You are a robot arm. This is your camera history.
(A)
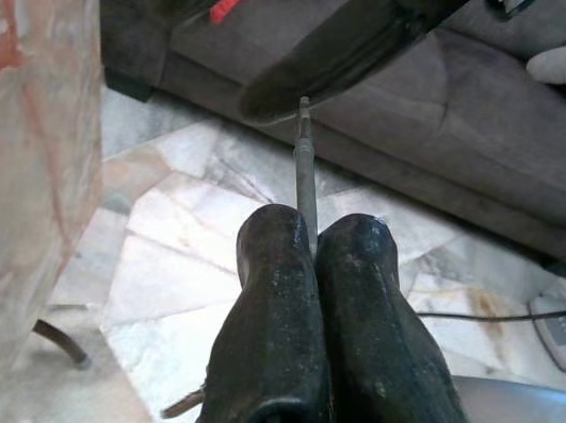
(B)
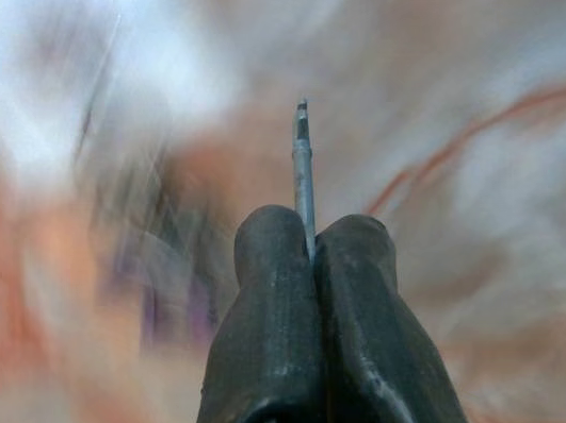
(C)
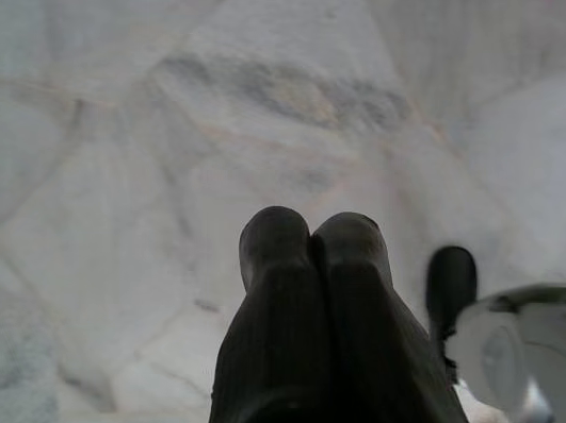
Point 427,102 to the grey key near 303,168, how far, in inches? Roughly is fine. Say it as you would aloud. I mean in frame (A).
Thirty-nine inches.
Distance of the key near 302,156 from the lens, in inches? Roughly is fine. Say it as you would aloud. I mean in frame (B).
Six inches.
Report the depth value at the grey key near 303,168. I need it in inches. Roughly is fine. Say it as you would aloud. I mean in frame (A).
Five inches.
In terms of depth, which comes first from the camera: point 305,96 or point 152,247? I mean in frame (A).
Point 305,96.
